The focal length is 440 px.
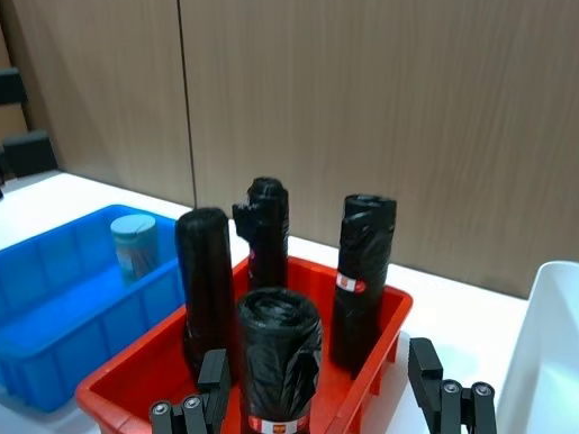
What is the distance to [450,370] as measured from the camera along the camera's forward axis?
1.393 feet

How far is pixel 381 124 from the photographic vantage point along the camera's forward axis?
53.7 centimetres

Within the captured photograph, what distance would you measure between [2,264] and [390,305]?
0.401 meters

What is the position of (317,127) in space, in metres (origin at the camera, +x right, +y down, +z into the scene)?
(0.037, -0.117, 0.582)

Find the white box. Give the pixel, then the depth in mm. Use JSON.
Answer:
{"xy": [558, 332], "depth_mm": 403}

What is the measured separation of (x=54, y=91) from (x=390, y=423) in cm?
76.9

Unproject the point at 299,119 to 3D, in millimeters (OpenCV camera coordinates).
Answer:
(14, -130, 591)

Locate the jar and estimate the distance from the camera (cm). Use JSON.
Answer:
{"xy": [133, 243], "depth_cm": 49.5}

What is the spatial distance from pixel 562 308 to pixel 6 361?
47.2 centimetres

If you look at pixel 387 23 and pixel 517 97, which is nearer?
pixel 517 97

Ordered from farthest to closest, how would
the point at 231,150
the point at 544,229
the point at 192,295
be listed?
the point at 231,150
the point at 544,229
the point at 192,295

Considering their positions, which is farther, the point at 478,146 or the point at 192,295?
the point at 478,146

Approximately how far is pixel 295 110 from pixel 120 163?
14.56 inches

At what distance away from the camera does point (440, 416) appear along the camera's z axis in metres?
0.130

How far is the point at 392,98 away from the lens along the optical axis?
51.8 centimetres

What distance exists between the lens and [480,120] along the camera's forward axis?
18.88 inches

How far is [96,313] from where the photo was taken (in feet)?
1.265

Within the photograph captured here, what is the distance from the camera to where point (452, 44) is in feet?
1.525

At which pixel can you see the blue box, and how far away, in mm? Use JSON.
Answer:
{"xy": [42, 298], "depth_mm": 511}

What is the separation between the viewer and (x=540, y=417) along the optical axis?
1.217 ft
